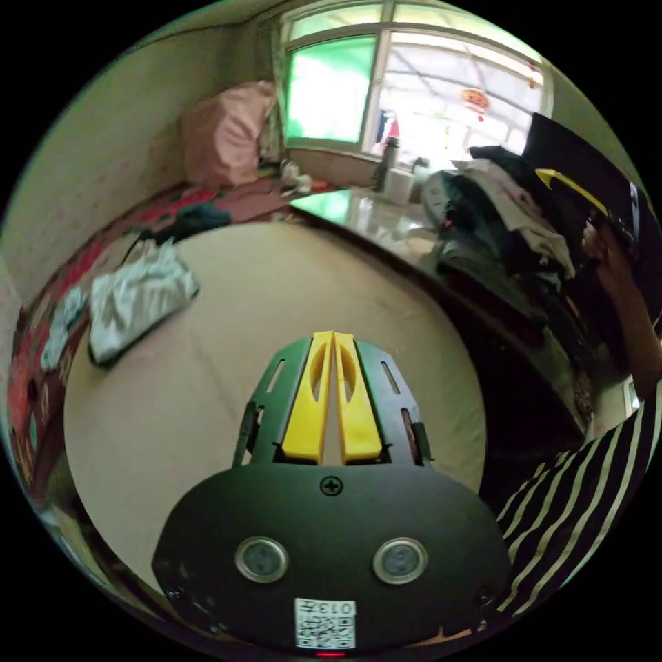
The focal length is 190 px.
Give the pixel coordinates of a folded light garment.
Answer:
[138, 297]

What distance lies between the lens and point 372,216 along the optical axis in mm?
731

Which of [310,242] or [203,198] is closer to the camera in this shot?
[310,242]

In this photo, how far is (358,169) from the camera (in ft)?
3.510

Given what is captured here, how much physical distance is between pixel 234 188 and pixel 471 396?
6.604 feet

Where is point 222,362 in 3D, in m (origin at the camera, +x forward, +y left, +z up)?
(0.375, 0.243, -0.056)

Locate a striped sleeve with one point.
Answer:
(579, 496)

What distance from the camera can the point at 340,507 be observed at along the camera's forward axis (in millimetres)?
41

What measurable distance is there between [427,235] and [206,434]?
98.1 centimetres

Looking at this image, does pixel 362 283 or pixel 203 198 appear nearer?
pixel 362 283

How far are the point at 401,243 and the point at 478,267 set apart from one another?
0.296 meters

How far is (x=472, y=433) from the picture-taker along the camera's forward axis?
350mm

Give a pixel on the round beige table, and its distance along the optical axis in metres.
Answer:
(262,296), 0.487 metres

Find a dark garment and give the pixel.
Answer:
(492, 153)

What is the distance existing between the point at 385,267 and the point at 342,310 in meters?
0.262

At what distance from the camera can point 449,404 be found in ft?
1.264

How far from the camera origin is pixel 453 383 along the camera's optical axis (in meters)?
0.416

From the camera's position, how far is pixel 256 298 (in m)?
0.479

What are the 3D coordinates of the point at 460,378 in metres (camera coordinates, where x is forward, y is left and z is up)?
(0.425, -0.323, -0.108)

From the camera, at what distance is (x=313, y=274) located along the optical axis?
1.821ft

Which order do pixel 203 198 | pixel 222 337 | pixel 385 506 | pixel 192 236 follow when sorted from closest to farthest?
pixel 385 506 → pixel 222 337 → pixel 192 236 → pixel 203 198
